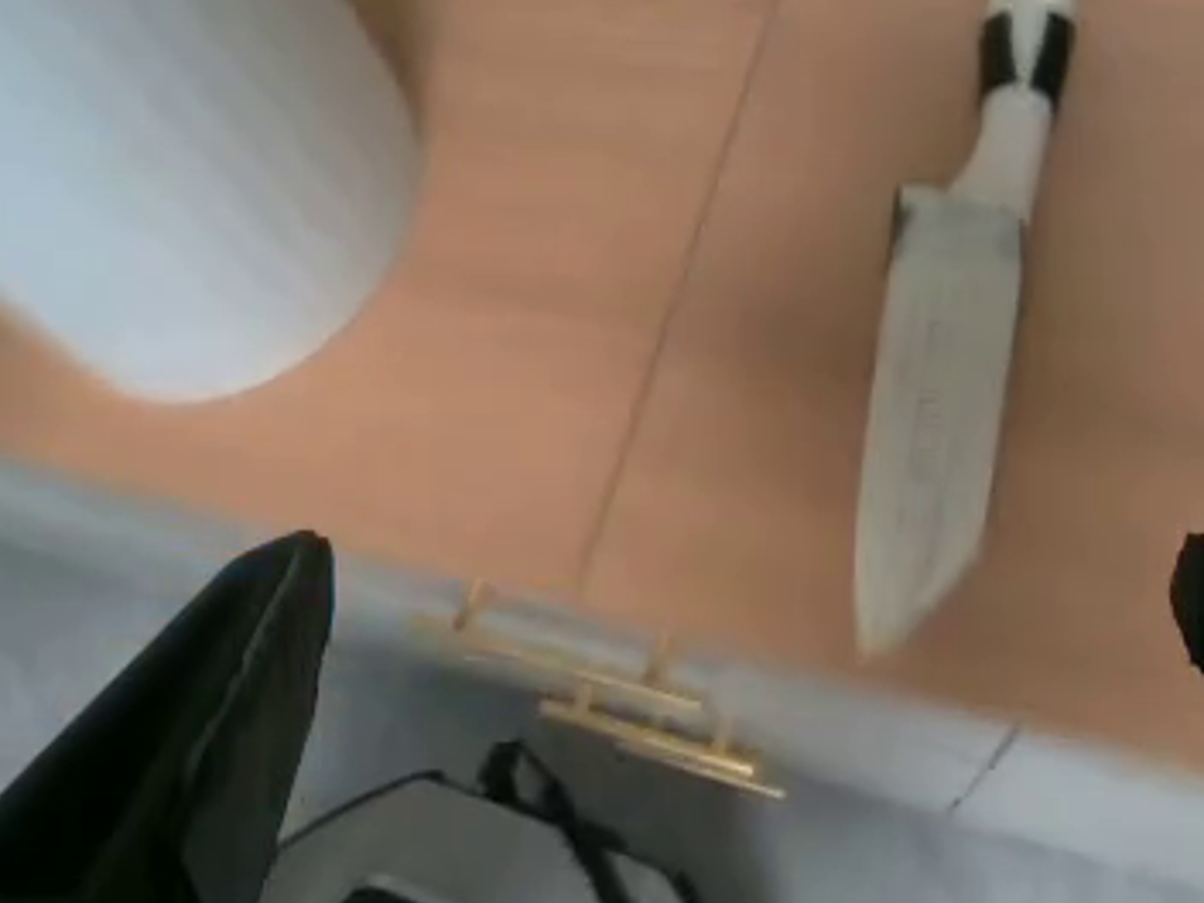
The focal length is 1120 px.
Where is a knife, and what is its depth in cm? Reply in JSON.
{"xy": [962, 227], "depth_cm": 37.6}
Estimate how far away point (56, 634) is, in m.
1.303
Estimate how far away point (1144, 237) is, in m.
0.372
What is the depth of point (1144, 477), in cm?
35.7
